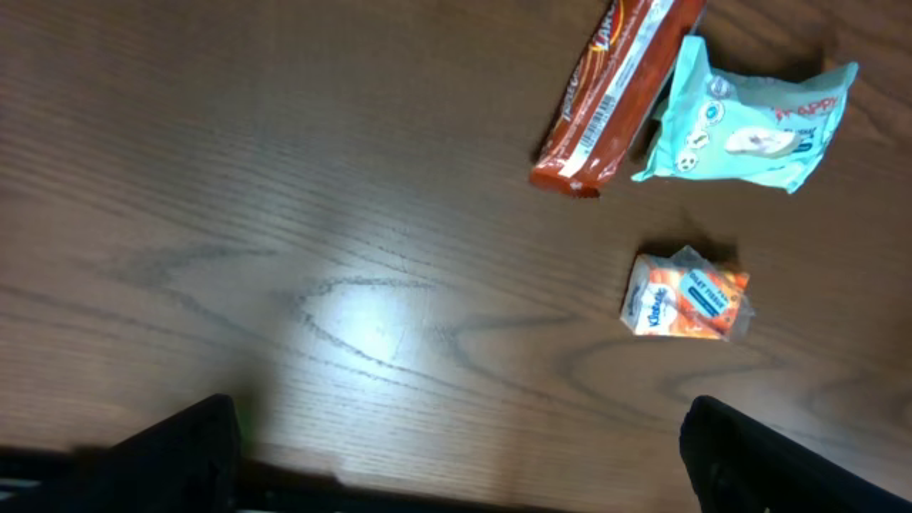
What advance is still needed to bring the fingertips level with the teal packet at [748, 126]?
0.192 meters
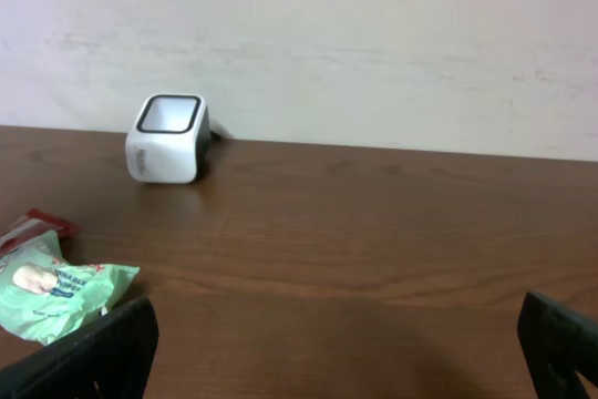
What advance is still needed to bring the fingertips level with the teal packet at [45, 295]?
0.131 meters
